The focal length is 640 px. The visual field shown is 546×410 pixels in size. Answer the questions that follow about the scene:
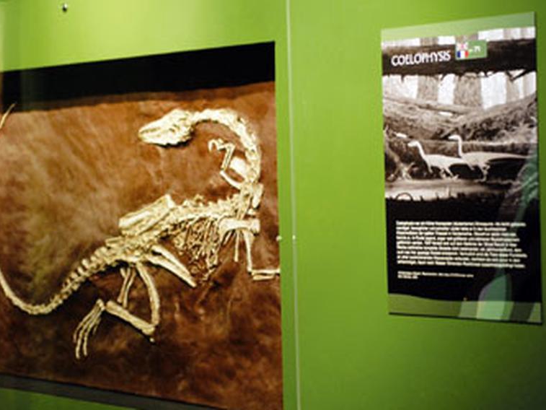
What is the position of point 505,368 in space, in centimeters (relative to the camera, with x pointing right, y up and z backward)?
(86, -60, -233)

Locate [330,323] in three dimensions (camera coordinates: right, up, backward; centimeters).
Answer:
(24, -49, -262)

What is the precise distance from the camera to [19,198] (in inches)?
136

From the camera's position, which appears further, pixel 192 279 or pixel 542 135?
pixel 192 279

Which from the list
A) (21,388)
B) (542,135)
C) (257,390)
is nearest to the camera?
(542,135)

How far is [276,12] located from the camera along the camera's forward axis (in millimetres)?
2659

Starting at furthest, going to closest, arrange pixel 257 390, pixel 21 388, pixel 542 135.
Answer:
pixel 21 388
pixel 257 390
pixel 542 135

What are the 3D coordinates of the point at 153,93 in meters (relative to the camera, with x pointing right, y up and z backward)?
(-0.57, 0.53, -3.05)

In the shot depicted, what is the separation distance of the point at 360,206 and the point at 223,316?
86 cm

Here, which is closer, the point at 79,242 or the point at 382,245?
the point at 382,245

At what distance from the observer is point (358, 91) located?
8.33 feet

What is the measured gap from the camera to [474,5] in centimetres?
233

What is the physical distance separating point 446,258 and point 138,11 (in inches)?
69.8

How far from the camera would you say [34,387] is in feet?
11.1

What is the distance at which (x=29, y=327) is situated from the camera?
3.46 meters

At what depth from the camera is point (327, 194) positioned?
261cm

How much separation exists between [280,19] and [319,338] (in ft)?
4.40

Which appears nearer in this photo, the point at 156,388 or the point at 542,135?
the point at 542,135

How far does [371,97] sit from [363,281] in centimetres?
74

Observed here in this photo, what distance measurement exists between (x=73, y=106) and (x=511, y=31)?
213cm

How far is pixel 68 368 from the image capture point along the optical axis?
3.33 metres

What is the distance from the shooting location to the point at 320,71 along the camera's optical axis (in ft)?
8.54

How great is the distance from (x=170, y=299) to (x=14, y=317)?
1.03 metres
